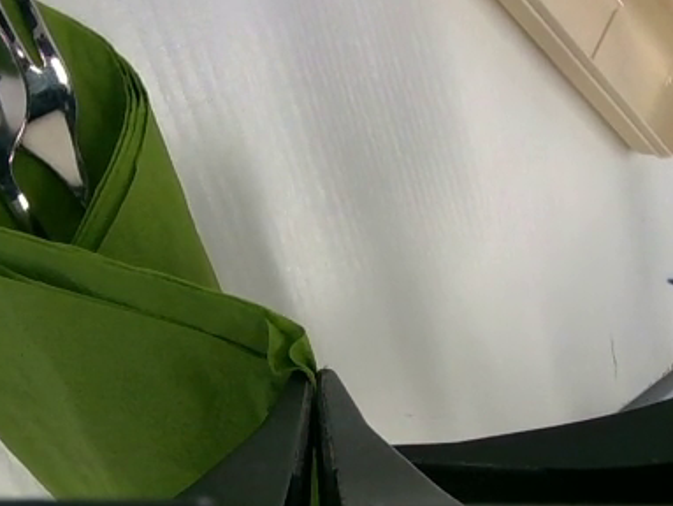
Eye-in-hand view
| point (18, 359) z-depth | 0.159 meters |
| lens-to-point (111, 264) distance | 0.151 meters |
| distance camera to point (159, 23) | 0.198 meters |
